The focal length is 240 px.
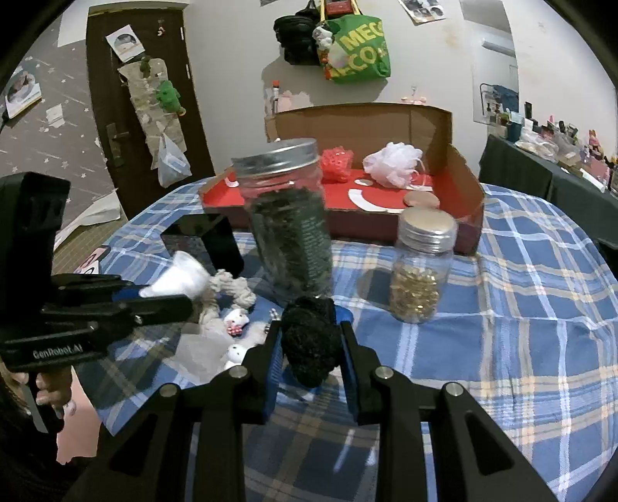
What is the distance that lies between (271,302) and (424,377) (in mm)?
139

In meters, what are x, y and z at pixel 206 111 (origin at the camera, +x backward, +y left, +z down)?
(-1.293, 0.731, -1.112)

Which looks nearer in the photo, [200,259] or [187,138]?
[200,259]

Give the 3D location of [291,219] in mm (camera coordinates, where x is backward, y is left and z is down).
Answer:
(-145, 11, -30)

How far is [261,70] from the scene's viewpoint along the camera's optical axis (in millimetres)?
1020

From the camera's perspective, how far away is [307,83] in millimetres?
1021

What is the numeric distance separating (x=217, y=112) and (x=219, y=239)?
159.8 centimetres

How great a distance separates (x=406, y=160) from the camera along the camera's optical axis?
320 mm

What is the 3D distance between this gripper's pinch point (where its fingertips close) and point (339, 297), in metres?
0.07

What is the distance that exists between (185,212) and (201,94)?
147.2 cm

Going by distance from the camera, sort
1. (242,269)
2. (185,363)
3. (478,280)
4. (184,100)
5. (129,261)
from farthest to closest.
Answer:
(184,100), (129,261), (242,269), (478,280), (185,363)

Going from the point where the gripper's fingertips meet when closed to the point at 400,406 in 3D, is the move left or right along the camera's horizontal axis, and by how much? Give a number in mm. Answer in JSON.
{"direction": "right", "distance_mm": 27}

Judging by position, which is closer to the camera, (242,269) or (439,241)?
(439,241)

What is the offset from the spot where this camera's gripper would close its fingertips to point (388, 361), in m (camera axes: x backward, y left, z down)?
(-0.018, -0.053, 0.027)

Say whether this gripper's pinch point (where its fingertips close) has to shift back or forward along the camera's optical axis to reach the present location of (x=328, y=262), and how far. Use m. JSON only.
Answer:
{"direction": "forward", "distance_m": 0.050}

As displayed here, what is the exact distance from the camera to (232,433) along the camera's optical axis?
5.1 cm

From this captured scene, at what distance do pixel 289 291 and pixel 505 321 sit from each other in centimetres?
18.0

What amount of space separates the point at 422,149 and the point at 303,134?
24.3 centimetres

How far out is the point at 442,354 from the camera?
0.461 ft

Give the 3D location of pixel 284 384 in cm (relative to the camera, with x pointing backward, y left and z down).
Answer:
(-14.3, 1.6, 7.7)

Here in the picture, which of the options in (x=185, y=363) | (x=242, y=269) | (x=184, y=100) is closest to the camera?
(x=185, y=363)

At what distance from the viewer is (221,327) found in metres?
0.17

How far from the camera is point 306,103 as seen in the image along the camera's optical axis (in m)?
1.11

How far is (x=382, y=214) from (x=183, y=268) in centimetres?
17.9

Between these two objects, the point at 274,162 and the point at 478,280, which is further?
the point at 478,280

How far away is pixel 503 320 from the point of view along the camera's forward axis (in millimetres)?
139

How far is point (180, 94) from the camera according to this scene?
1090mm
